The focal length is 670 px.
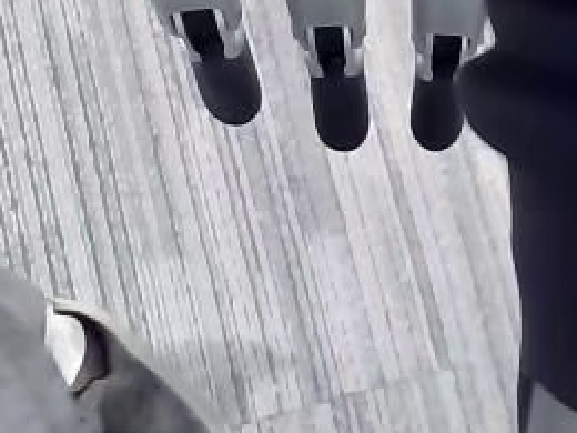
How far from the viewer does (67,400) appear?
0.545 feet

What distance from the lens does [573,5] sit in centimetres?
5.6

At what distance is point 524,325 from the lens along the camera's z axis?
2.95 inches

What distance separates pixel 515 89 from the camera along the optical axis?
64 mm
